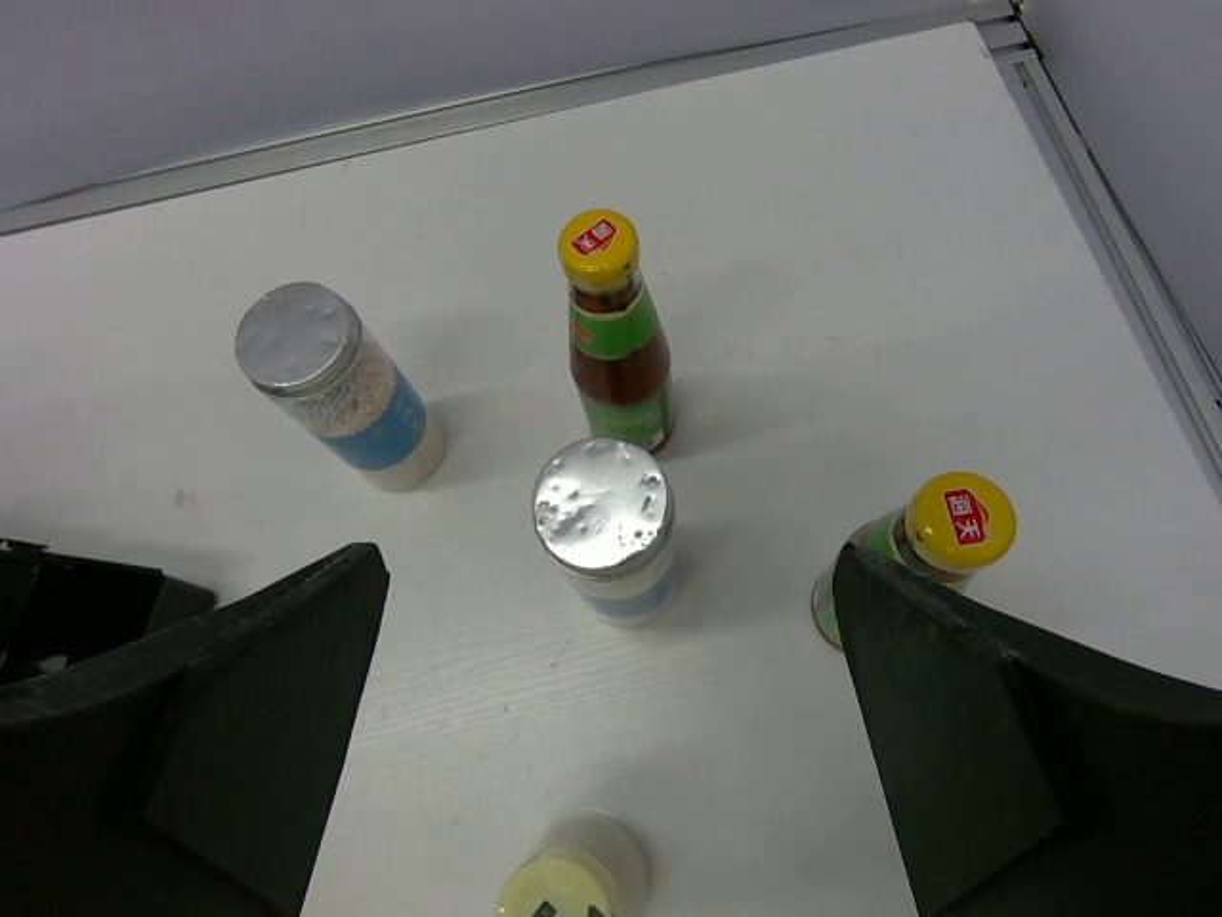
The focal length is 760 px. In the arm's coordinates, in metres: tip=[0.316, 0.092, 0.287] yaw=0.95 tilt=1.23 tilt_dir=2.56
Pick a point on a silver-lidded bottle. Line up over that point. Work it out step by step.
Silver-lidded bottle: at (602, 528)
Going straight down, the gripper lands at: (669, 680)
Error right in the image ≈ -0.019 m
Error up in the image ≈ 0.047 m
Image right, in the arm's axes = (cos(yaw), sin(yaw)) = (cos(0.95), sin(0.95)) = (0.582, 0.813)
Image up, in the arm's axes = (-sin(yaw), cos(yaw)) = (-0.813, 0.582)
Move = error right * image right + error up * image up = -0.019 * (0.582, 0.813) + 0.047 * (-0.813, 0.582) = (-0.049, 0.012) m
New position = tip + move = (0.316, 0.092) + (-0.049, 0.012) = (0.267, 0.104) m
Length of the move = sqrt((-0.049)^2 + 0.012^2) = 0.050 m
Lined up to begin with (within 0.02 m)? 0.050 >= 0.02, so no
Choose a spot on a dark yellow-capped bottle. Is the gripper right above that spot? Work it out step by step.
Dark yellow-capped bottle: at (615, 323)
Going straight down, the gripper lands at: (669, 680)
Error right in the image ≈ -0.013 m
Error up in the image ≈ 0.139 m
Image right, in the arm's axes = (cos(yaw), sin(yaw)) = (cos(0.95), sin(0.95)) = (0.582, 0.813)
Image up, in the arm's axes = (-sin(yaw), cos(yaw)) = (-0.813, 0.582)
Move = error right * image right + error up * image up = -0.013 * (0.582, 0.813) + 0.139 * (-0.813, 0.582) = (-0.121, 0.070) m
New position = tip + move = (0.316, 0.092) + (-0.121, 0.070) = (0.195, 0.162) m
Length of the move = sqrt((-0.121)^2 + 0.070^2) = 0.140 m
Lined up (within 0.02 m)? 0.140 >= 0.02, so no
